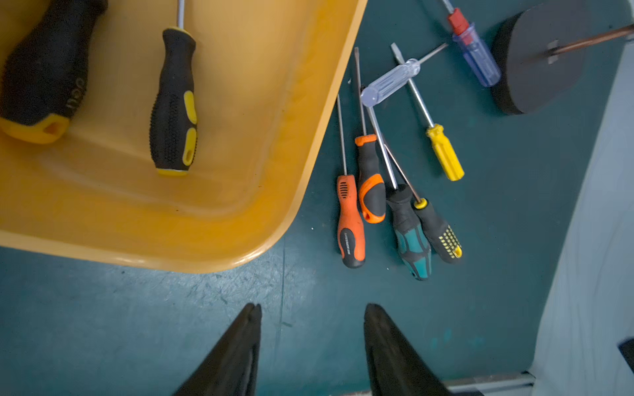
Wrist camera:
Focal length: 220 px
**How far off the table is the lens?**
185 mm

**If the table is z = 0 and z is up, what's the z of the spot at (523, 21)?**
16 mm

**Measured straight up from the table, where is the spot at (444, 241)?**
25 mm

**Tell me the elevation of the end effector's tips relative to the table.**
106 mm

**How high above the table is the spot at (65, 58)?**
20 mm

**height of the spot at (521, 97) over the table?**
19 mm

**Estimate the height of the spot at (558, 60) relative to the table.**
20 mm

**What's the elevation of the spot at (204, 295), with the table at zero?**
0 mm

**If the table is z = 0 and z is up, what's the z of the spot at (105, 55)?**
0 mm

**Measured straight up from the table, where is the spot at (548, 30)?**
18 mm

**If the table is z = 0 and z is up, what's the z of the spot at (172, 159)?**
25 mm

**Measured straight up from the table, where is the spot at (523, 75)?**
19 mm

